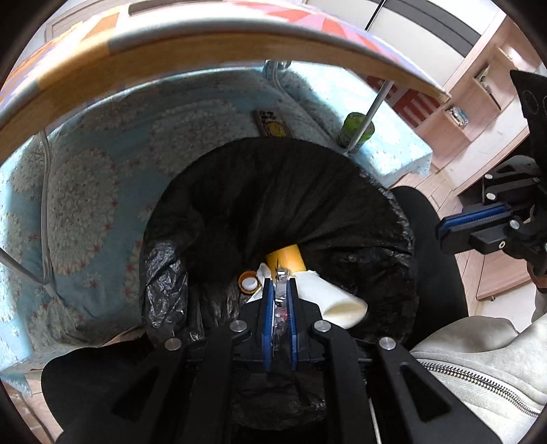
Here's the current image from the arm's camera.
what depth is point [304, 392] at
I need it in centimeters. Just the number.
11.7

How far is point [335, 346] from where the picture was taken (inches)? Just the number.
2.6

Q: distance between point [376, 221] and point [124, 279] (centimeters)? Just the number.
33.4

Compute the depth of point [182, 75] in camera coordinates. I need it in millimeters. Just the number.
395

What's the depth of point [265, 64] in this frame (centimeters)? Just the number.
50.9

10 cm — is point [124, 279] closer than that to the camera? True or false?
false

